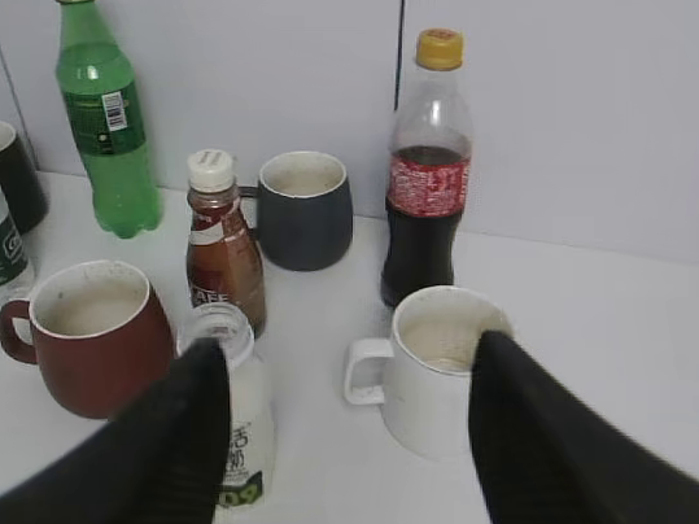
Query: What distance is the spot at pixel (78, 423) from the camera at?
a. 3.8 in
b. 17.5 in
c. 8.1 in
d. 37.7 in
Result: b. 17.5 in
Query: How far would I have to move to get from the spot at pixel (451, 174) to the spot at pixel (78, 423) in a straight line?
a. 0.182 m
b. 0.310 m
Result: b. 0.310 m
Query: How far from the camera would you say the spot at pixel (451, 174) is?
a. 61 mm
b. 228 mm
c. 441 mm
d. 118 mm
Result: c. 441 mm
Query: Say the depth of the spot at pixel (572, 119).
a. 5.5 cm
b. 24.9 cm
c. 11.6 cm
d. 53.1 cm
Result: d. 53.1 cm
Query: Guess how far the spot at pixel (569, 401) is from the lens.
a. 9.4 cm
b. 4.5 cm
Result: a. 9.4 cm
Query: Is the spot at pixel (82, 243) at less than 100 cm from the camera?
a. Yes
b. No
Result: a. Yes
